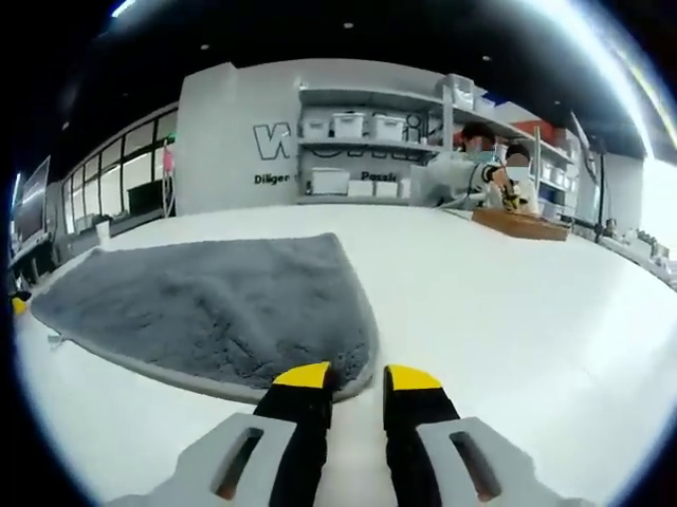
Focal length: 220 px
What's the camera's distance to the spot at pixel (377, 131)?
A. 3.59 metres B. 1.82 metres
B
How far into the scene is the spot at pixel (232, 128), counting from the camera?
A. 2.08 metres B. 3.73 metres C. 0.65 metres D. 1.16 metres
A
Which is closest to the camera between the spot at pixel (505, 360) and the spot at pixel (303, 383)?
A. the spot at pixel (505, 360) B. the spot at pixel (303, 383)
B
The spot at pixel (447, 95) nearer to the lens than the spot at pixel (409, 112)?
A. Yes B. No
A
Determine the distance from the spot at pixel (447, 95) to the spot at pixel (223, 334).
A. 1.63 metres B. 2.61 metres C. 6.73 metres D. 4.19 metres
B
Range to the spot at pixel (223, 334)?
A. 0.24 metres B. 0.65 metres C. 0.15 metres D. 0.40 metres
C
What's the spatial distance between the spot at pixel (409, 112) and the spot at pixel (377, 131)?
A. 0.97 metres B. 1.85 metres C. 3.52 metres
A
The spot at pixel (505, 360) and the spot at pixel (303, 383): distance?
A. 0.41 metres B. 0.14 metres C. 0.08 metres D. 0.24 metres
B
